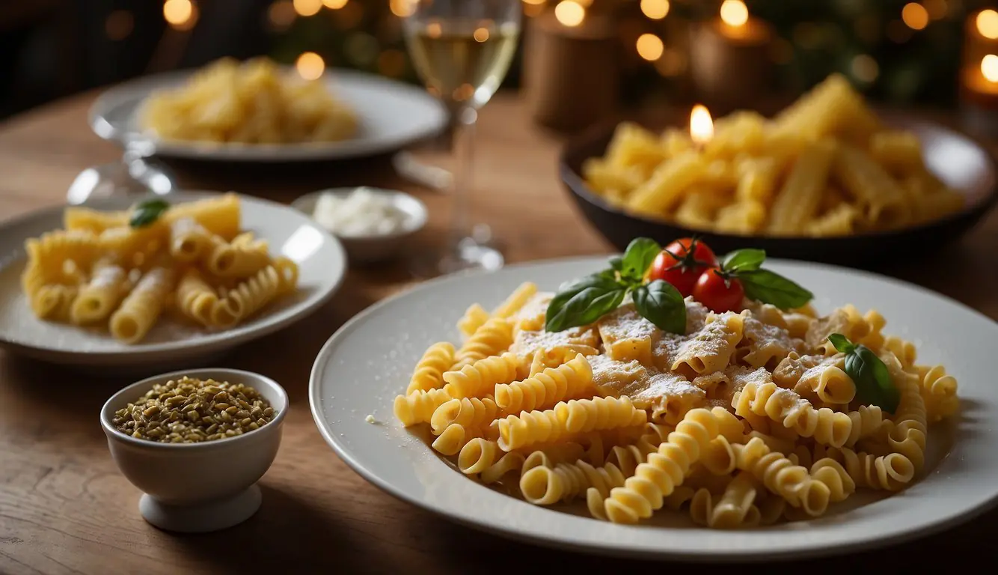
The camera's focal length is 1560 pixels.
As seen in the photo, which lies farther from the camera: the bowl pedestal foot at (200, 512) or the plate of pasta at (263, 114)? The plate of pasta
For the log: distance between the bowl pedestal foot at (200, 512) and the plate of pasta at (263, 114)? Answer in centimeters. Approx. 48.8 centimetres
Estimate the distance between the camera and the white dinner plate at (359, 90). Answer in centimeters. Approx. 129.2 centimetres
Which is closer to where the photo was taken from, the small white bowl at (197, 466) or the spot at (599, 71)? The small white bowl at (197, 466)
